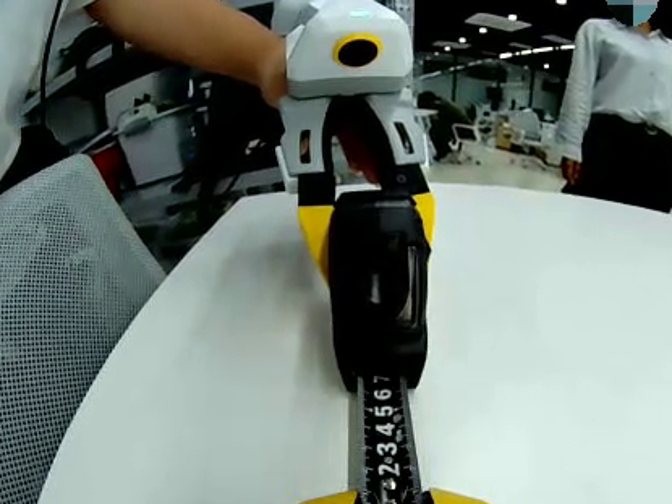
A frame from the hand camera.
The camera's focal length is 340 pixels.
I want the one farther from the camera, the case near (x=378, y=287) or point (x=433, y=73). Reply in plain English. Between the case near (x=378, y=287) and point (x=433, y=73), the one lying at greater depth is point (x=433, y=73).
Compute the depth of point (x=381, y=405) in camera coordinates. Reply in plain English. The distance between the lens and point (x=381, y=405) is 14.1 cm.
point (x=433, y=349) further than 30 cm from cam no
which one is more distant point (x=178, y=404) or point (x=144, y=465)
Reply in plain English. Of the pair point (x=178, y=404) and point (x=144, y=465), the one farther out is point (x=178, y=404).
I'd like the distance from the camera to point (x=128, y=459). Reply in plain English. The range from the camera to point (x=128, y=459) is 13.5 cm.
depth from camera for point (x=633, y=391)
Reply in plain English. Seen from the camera, point (x=633, y=391) lies at a depth of 13.0 cm.
